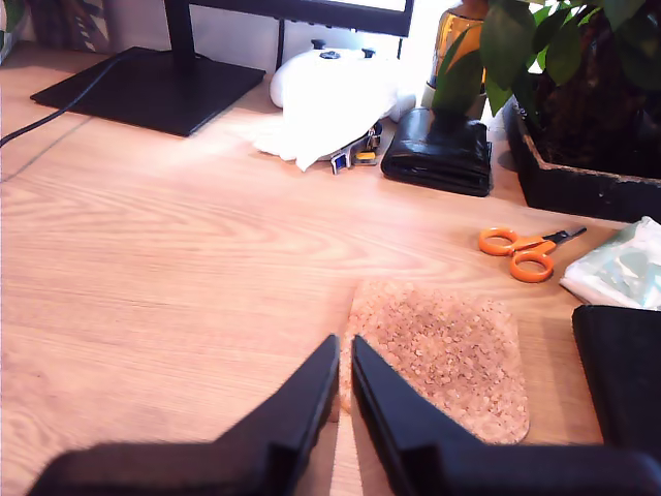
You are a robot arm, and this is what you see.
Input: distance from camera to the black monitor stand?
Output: The camera depth at the black monitor stand is 20.2 inches.
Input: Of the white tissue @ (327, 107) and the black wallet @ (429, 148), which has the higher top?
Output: The one that's taller is the white tissue.
